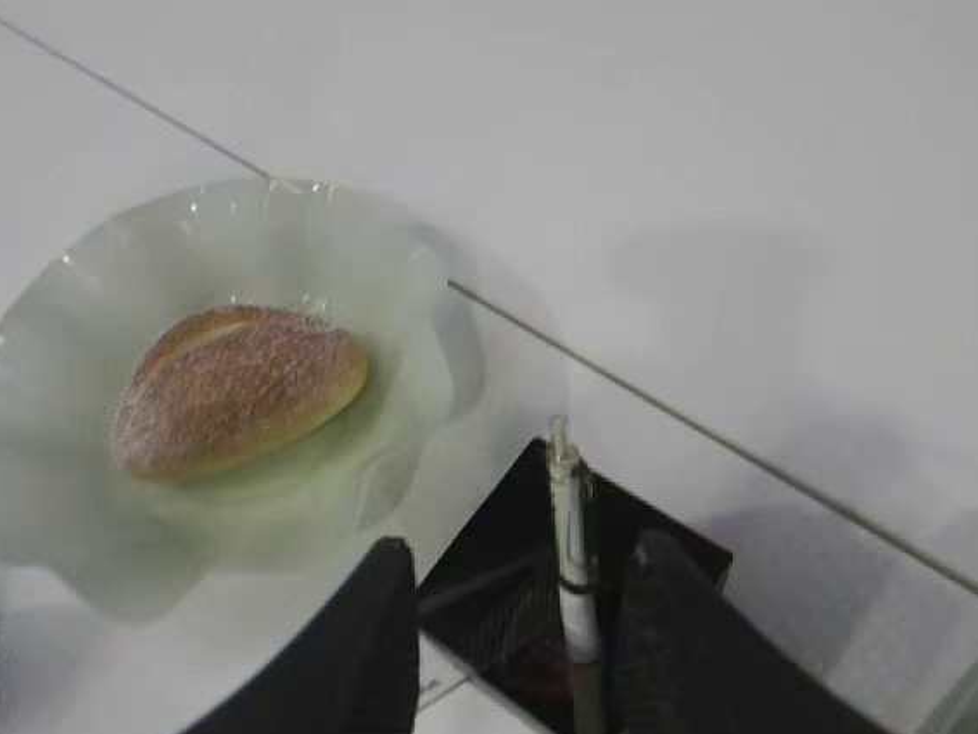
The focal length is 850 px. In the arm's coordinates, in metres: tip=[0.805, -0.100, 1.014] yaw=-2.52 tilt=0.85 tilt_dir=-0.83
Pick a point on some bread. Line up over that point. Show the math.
Bread: pixel (244, 379)
Where the gripper would land: (569, 657)
Offset right in the picture ~ -0.133 m
Offset up in the picture ~ 0.118 m
Picture right, in the arm's axes = (cos(yaw), sin(yaw)) = (cos(-2.52), sin(-2.52)) = (-0.813, -0.582)
Picture up, in the arm's axes = (-sin(yaw), cos(yaw)) = (0.582, -0.813)
Move = offset right * picture right + offset up * picture up = -0.133 * (-0.813, -0.582) + 0.118 * (0.582, -0.813) = (0.177, -0.019) m
Target = tip + move = (0.805, -0.100) + (0.177, -0.019) = (0.982, -0.119) m
Distance to move = sqrt(0.177**2 + (-0.019)**2) = 0.178 m
Lined up before moving (within 0.02 m)? 0.178 >= 0.02, so no
